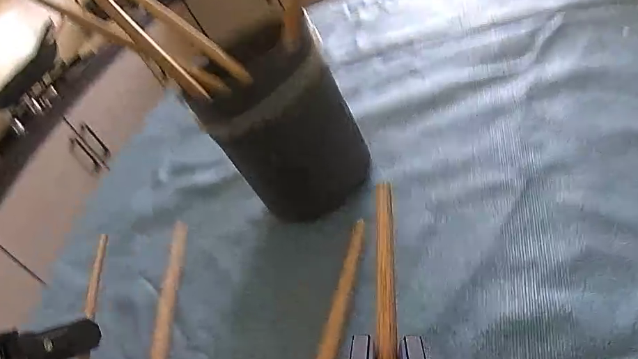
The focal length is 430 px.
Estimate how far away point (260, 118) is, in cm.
19.5
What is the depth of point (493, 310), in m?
0.176
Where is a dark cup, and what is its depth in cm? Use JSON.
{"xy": [288, 130], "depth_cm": 20.6}
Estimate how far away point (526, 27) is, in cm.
30.7
